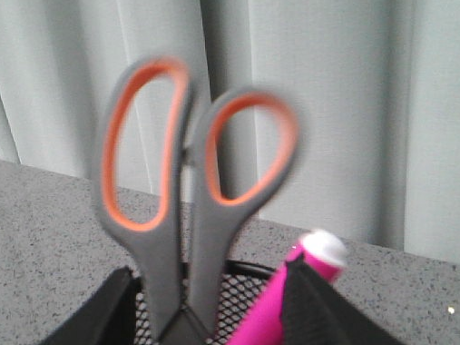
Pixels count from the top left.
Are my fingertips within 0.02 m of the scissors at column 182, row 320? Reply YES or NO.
NO
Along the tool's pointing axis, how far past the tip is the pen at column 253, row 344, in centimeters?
1.5 cm
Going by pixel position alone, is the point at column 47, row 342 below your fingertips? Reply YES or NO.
YES
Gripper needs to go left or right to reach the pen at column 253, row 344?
Right
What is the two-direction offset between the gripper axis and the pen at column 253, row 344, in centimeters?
1.3 cm to the right / 2.9 cm down
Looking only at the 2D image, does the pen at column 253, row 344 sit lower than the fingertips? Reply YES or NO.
YES
